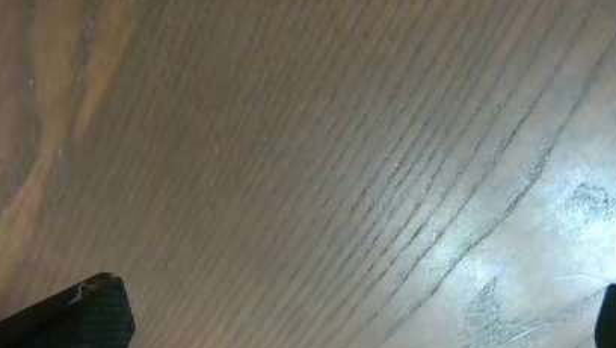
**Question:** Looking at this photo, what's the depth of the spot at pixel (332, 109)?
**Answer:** Depth: 191 millimeters.

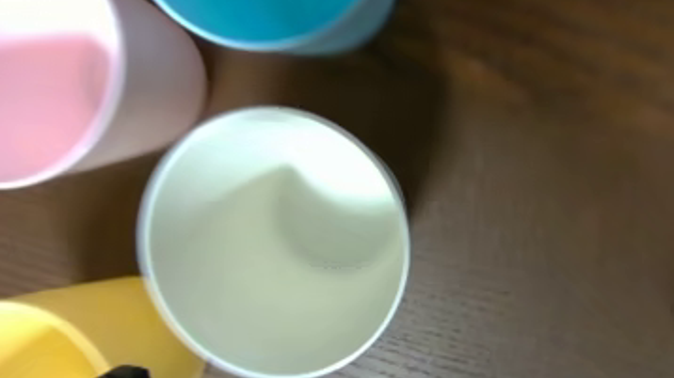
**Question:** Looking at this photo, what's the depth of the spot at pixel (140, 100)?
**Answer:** Depth: 198 millimeters.

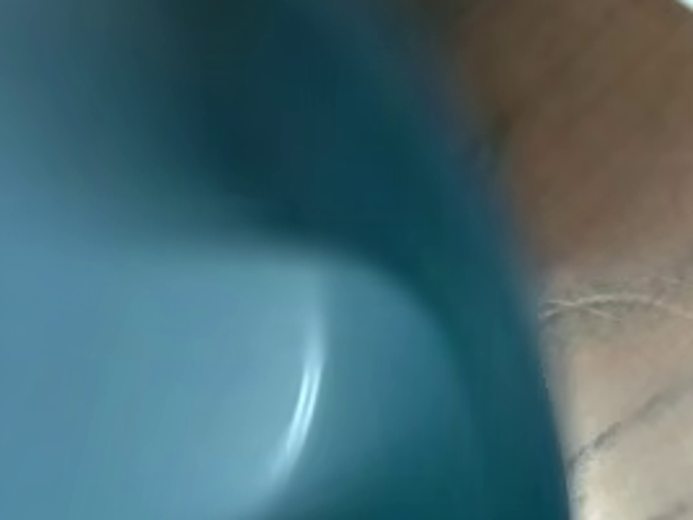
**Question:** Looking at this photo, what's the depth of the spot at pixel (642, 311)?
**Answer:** Depth: 135 millimeters.

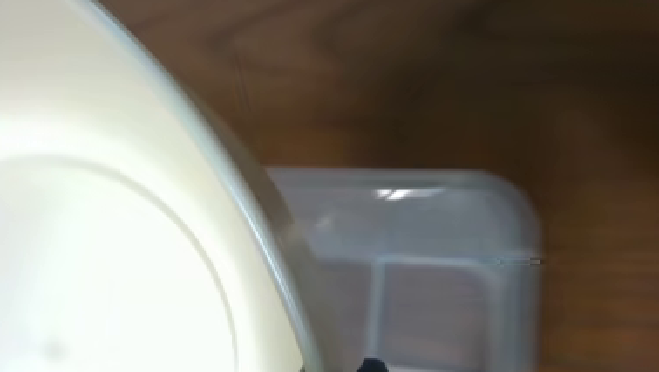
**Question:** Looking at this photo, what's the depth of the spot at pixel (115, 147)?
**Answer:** Depth: 136 millimeters.

